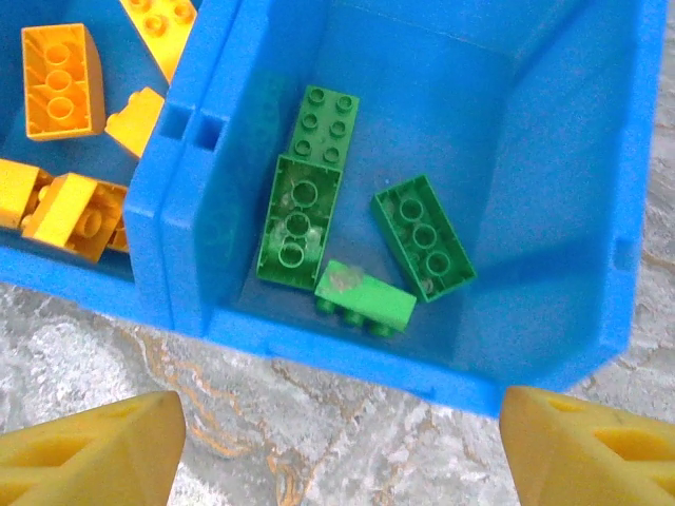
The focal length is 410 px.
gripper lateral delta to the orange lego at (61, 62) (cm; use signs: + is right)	-14.9
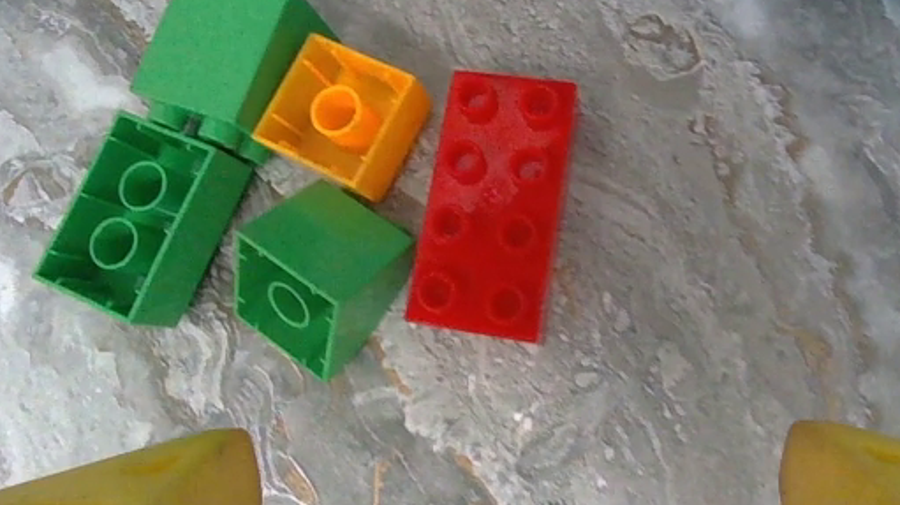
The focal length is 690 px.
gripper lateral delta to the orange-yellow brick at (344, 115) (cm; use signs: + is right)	-4.5
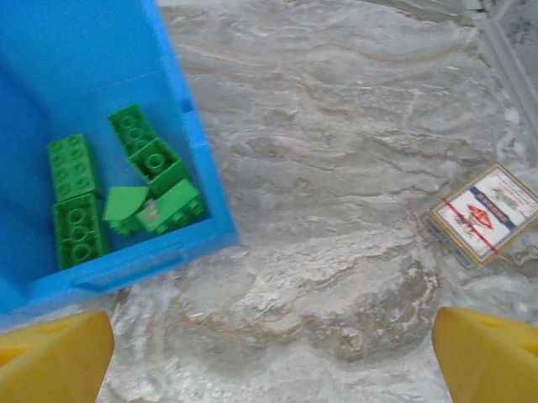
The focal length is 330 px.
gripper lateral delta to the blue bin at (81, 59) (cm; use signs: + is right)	-18.2
